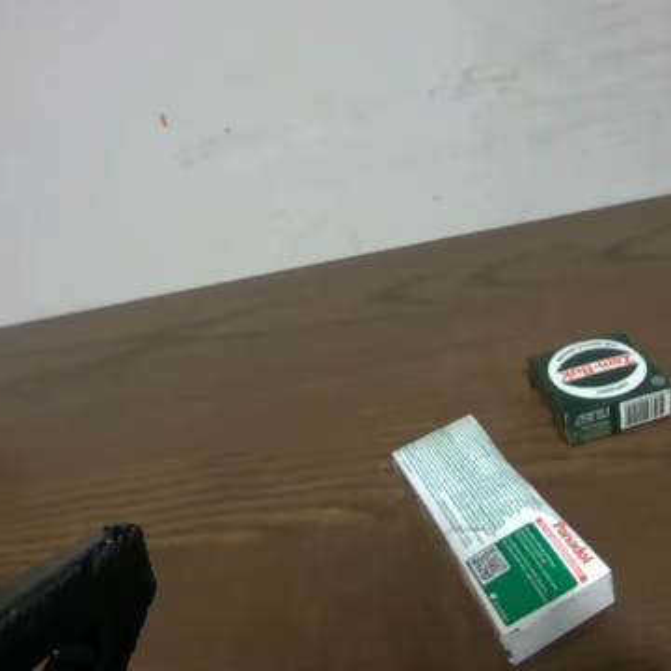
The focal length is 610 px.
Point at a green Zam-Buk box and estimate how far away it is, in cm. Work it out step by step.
Pixel: (606, 388)
Edge pixels: (546, 403), (656, 368)
Size in pixels = sqrt((656 - 546)**2 + (403 - 368)**2) = 115 px
True size ~ 6.4 cm
Depth = focal length * true size / size in pixels = 610 * 6.4 / 115 = 33.9 cm
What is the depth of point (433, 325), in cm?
47.8
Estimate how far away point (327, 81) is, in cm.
53.2
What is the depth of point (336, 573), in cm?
29.7
